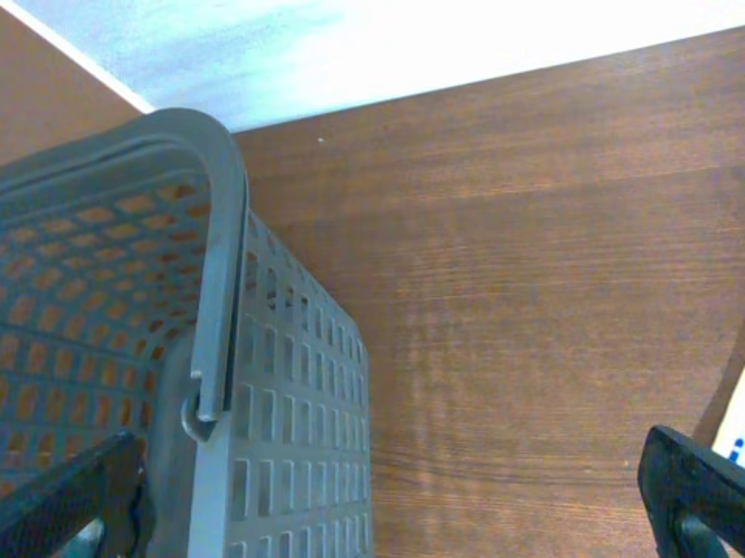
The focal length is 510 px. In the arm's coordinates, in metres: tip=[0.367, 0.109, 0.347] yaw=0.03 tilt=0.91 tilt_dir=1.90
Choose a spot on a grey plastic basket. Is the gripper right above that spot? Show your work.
Grey plastic basket: at (112, 309)
Spot straight below the gripper: (552, 482)
Gap right in the picture ≈ -0.351 m
Gap up in the picture ≈ 0.143 m
Picture right, in the arm's axes = (cos(yaw), sin(yaw)) = (cos(0.03), sin(0.03)) = (1.000, 0.030)
Picture up, in the arm's axes = (-sin(yaw), cos(yaw)) = (-0.030, 1.000)
Move = gap right × picture right + gap up × picture up = -0.351 × (1.000, 0.030) + 0.143 × (-0.030, 1.000) = (-0.355, 0.132) m
Target = tip + move = (0.367, 0.109) + (-0.355, 0.132) = (0.012, 0.241) m
Length of the move = √((-0.355)² + 0.132²) = 0.379 m
Lined up (within 0.02 m)? 0.379 ≥ 0.02, so no
